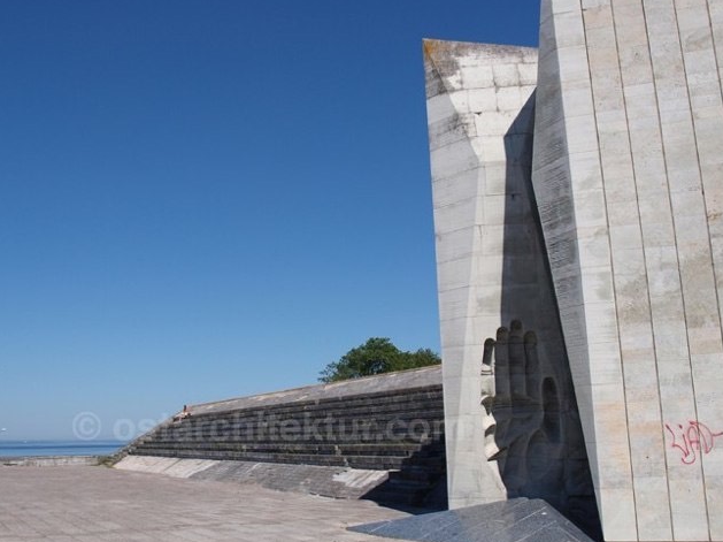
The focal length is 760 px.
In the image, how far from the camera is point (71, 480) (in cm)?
2960

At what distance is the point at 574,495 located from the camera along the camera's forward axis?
1305 cm

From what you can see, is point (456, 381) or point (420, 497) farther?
point (420, 497)

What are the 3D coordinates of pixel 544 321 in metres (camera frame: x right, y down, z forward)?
(3.33, 0.92, 13.96)

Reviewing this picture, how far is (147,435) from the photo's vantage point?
44477 millimetres

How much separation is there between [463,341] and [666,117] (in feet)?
16.9

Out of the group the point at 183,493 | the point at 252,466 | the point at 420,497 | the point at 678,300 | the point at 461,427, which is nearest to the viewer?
the point at 678,300

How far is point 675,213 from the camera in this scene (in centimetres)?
1159

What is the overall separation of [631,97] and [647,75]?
42cm

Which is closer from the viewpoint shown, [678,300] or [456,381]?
[678,300]

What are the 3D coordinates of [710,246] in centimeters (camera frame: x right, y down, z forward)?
(513, -35, 1136)

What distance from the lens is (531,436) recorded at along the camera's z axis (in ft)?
45.1

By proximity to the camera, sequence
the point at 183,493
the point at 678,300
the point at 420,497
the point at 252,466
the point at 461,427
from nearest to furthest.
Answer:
the point at 678,300
the point at 461,427
the point at 420,497
the point at 183,493
the point at 252,466

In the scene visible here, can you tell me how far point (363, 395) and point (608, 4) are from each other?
57.7 ft

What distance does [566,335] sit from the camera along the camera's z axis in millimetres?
12046

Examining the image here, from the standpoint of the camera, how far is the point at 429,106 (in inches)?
615

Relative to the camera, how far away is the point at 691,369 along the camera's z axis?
11.1 m

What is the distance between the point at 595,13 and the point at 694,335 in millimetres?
5392

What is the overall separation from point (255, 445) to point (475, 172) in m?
19.2

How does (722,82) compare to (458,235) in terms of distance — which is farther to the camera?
(458,235)

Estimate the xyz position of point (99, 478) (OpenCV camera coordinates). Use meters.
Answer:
(-10.95, 8.65, 31.16)

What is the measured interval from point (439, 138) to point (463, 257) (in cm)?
257

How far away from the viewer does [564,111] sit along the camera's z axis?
40.2 feet
